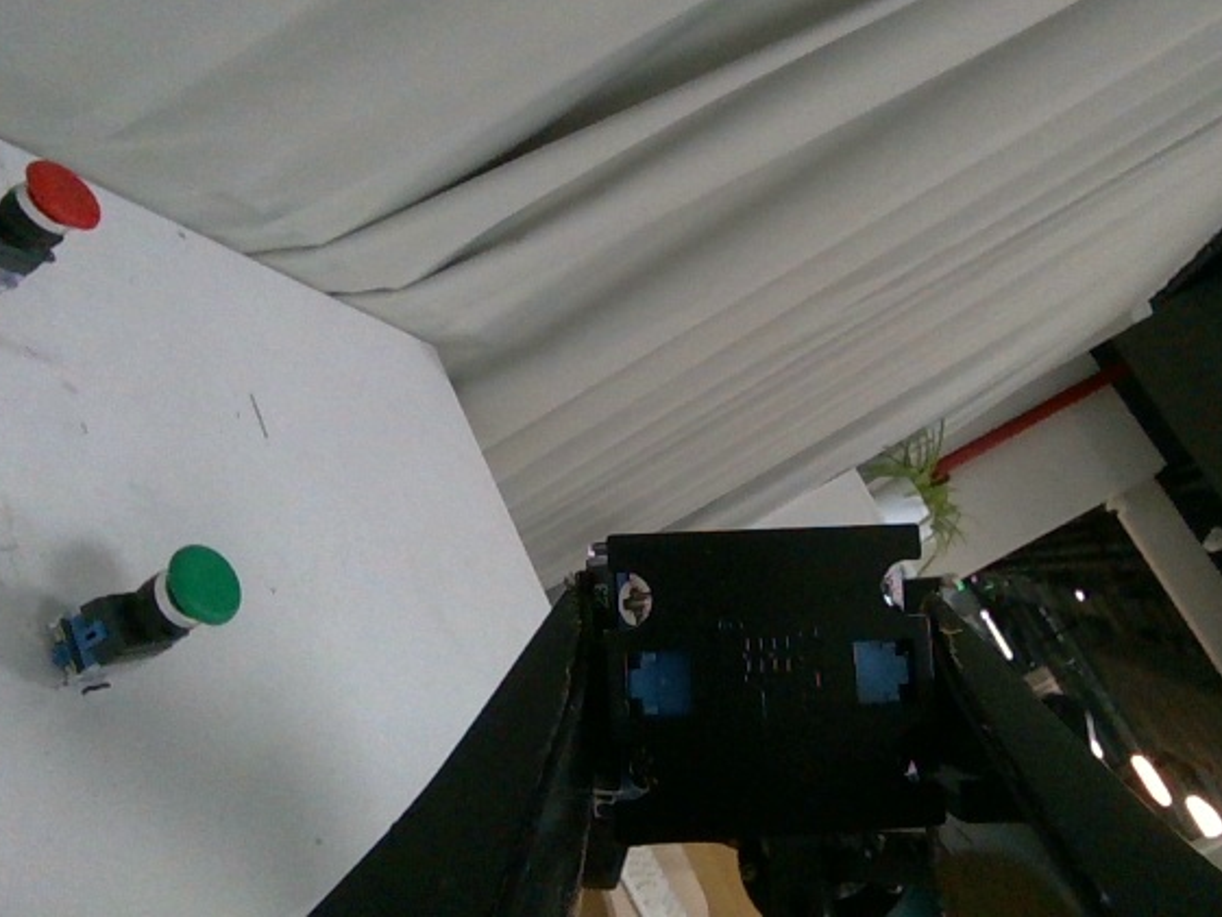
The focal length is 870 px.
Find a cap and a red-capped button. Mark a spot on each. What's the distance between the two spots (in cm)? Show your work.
Cap: at (201, 580), depth ~ 38.0 cm
Red-capped button: at (62, 197), depth ~ 42.1 cm
Gap in the image plane ~ 20.1 cm
Depth gap = 42.1 - 38.0 = 4.1 cm
Total distance = sqrt(gap in the image plane**2 + depth gap**2) = sqrt(20.1**2 + 4.1**2) = 20.5 cm
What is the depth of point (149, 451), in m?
0.495
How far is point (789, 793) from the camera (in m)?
0.083
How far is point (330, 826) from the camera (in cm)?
47.7
